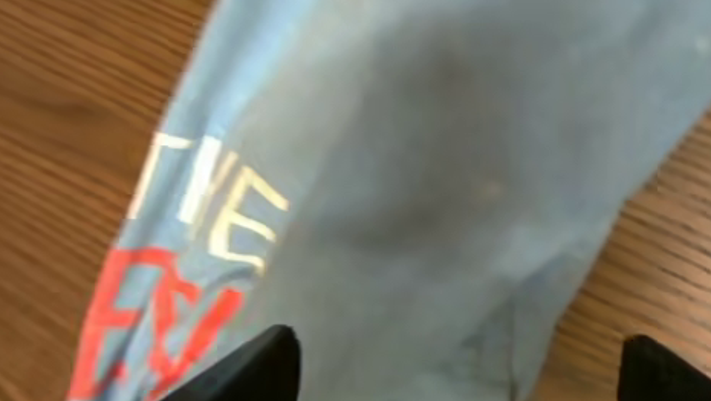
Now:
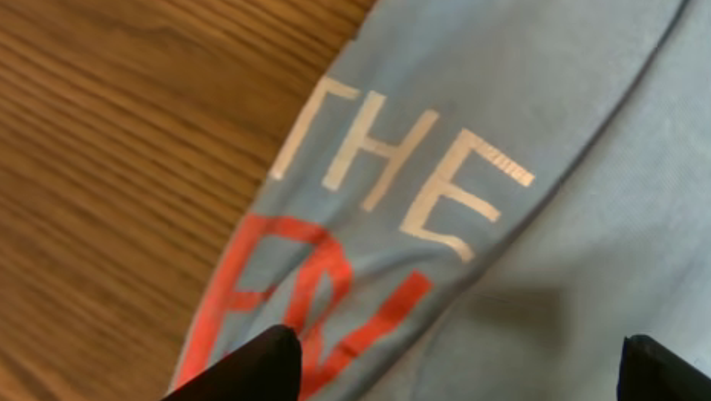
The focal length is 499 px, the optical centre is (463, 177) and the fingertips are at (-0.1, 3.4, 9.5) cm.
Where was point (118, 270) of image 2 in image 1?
[52, 300]
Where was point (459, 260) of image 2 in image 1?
[258, 275]
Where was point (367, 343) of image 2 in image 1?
[203, 350]
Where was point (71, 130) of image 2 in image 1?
[15, 192]
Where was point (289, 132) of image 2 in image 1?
[138, 180]
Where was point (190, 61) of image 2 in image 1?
[93, 129]
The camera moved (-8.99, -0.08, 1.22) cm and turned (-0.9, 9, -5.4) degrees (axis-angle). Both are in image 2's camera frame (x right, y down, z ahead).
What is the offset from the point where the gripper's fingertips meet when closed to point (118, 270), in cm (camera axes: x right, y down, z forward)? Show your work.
Same point in image 1: (52, 300)
Lens distortion: small
Without the rotation = (52, 300) rotated by (0.9, -9, 5.4) degrees = (-110, 262)
Parallax in x = -110 - 118 = -228 px
Pixels from centre = -110 - 463 = -573 px
Depth = (focal length * move right - pixels from centre * move ahead) / parallax = (499 * (-8.99) - (-573) * 1.22) / (-228) = (-4486.01 - (-699.06)) / (-228) = -3786.95 / (-228) = 16.6 cm
Right of the camera = (x - centre x) * depth / focal length = (118 - 463) * 16.6 / 499 = -11.5 cm
Down from the camera = (y - centre y) * depth / focal length = (270 - 177) * 16.6 / 499 = 3.1 cm
From the fingertips = (right, down, depth) - fingertips = (-11.5, 3.1, 16.6) - (-0.1, 3.4, 9.5) = (-11.4, -0.3, 7.1) cm
Would closing now pinch that exact spot? no
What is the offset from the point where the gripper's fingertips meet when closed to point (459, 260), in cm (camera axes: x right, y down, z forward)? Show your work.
Same point in image 1: (258, 275)
Lens distortion: small
Without the rotation = (258, 275) rotated by (0.9, -9, 5.4) degrees = (151, 250)
Parallax in x = 151 - 459 = -308 px
Pixels from centre = 151 - 463 = -312 px
Depth = (focal length * move right - pixels from centre * move ahead) / parallax = (499 * (-8.99) - (-312) * 1.22) / (-308) = (-4486.01 - (-380.64)) / (-308) = -4105.37 / (-308) = 13.3 cm
Right of the camera = (x - centre x) * depth / focal length = (459 - 463) * 13.3 / 499 = -0.1 cm
Down from the camera = (y - centre y) * depth / focal length = (260 - 177) * 13.3 / 499 = 2.2 cm
From the fingertips = (right, down, depth) - fingertips = (-0.1, 2.2, 13.3) - (-0.1, 3.4, 9.5) = (0.0, -1.2, 3.8) cm
Would closing now pinch that exact spot? no
